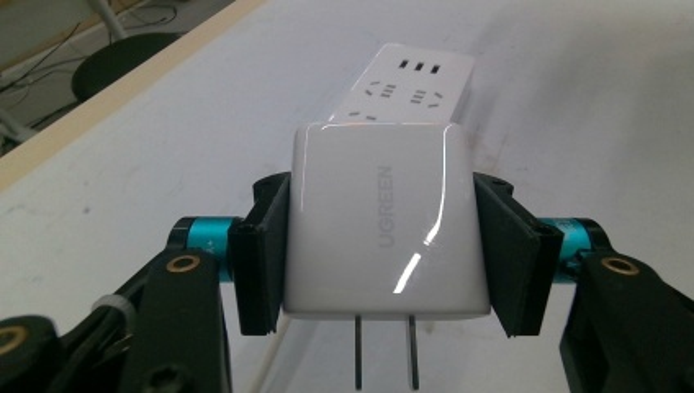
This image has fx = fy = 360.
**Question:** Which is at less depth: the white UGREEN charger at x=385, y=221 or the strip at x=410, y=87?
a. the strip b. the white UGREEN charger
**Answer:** b

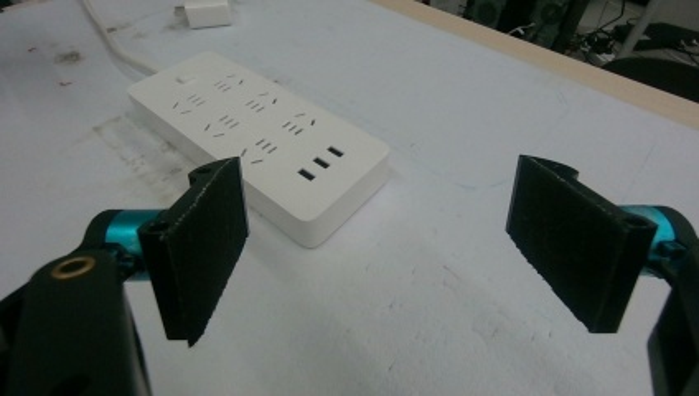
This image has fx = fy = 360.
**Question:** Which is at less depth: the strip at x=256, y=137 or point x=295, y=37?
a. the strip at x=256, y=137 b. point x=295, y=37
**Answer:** a

